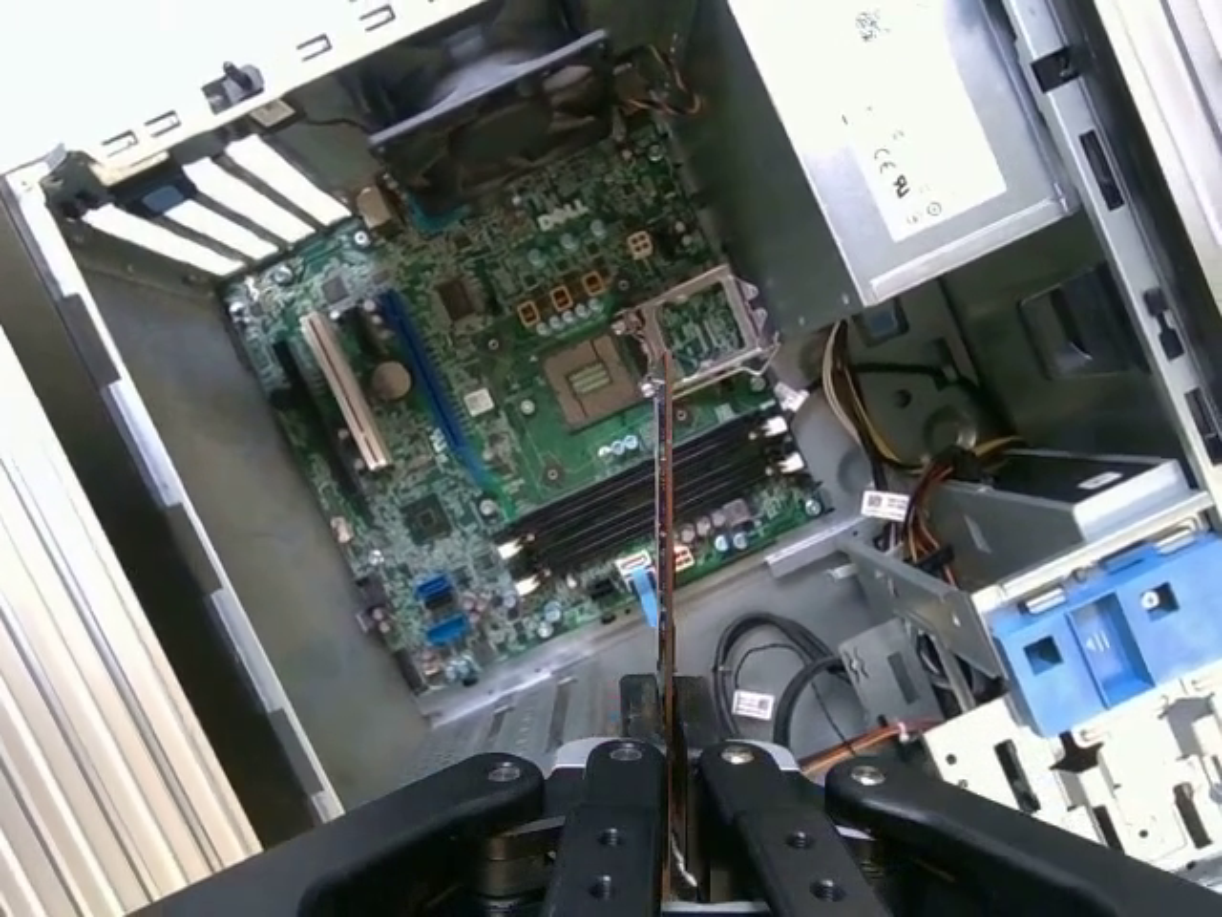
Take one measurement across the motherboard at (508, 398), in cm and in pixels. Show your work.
Actual size ≈ 24.6 cm
Opposite edges: (312, 483), (752, 294)
Apparent size = √((752 - 312)² + (483 - 294)²) = 479 px
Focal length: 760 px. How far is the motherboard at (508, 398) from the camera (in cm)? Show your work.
Distance = focal length · actual size / apparent size = 760 · 24.6 / 479 = 39.0 cm
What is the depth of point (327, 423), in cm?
39.0
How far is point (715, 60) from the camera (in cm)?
28.7
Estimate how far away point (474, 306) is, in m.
0.392
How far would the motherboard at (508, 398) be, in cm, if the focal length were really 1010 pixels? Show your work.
Distance = focal length · actual size / apparent size = 1010 · 24.6 / 479 = 51.9 cm
